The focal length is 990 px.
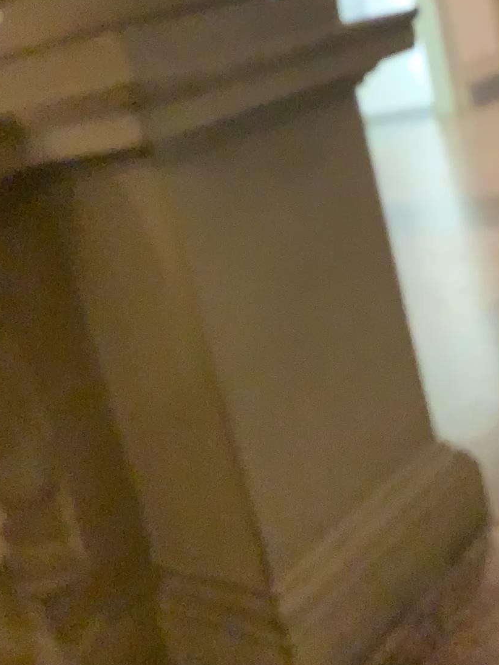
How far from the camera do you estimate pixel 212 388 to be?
1359 mm

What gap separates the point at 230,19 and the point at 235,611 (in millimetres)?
838

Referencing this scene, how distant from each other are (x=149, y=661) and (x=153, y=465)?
308 mm

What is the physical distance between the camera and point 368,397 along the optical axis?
1609 millimetres

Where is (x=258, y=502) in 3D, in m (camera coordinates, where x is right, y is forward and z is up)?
(0.01, 1.41, -0.23)

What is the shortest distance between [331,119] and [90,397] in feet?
1.83

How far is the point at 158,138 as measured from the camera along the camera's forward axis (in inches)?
46.6

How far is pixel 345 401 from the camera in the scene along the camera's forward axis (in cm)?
156

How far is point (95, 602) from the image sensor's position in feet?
4.91

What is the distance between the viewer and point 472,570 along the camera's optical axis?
5.52 feet

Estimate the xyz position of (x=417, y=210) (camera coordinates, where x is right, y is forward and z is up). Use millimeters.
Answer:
(724, 4254, 523)

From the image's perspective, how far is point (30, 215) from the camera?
1.39 metres

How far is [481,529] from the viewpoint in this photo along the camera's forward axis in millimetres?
1794

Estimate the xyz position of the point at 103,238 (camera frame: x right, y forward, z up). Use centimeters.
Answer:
(-20, 138, 13)

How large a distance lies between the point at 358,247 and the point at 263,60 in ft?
1.30

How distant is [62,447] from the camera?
145cm

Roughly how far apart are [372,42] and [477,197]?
9.77 ft
